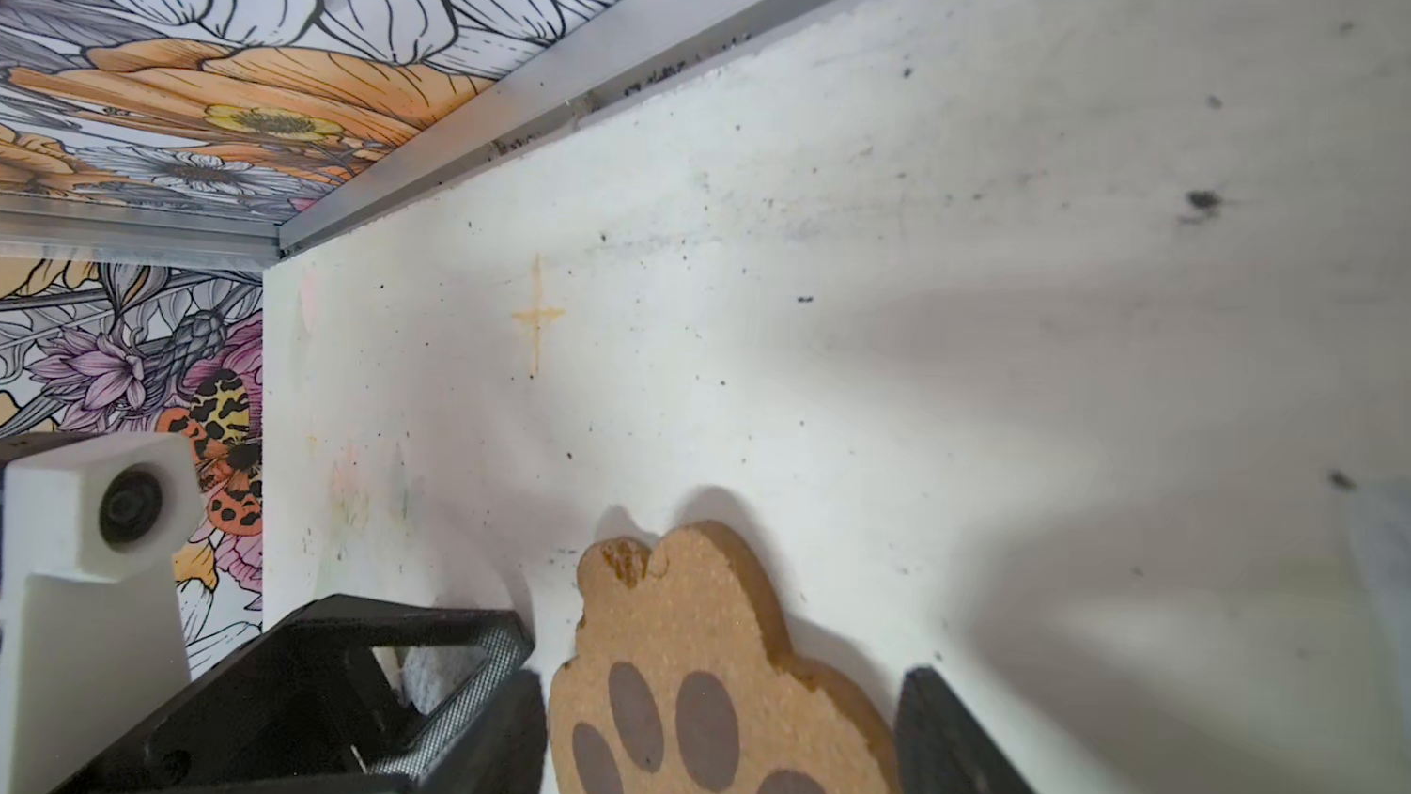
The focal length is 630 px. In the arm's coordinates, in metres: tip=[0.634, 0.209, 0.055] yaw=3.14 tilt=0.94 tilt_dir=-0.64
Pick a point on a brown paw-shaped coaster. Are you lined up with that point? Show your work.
Brown paw-shaped coaster: at (716, 711)
Spot straight below the gripper: (854, 634)
Gap right in the image ≈ -0.032 m
Gap up in the image ≈ -0.022 m
Image right, in the arm's axes = (cos(yaw), sin(yaw)) = (cos(3.14), sin(3.14)) = (-1.000, 0.002)
Image up, in the arm's axes = (-sin(yaw), cos(yaw)) = (-0.002, -1.000)
Move = gap right * image right + gap up * image up = -0.032 * (-1.000, 0.002) + (-0.022) * (-0.002, -1.000) = (0.032, 0.022) m
Target = tip + move = (0.634, 0.209) + (0.032, 0.022) = (0.666, 0.231) m
Length of the move = sqrt(0.032^2 + 0.022^2) = 0.039 m
Lined up (within 0.02 m)? 0.039 >= 0.02, so no
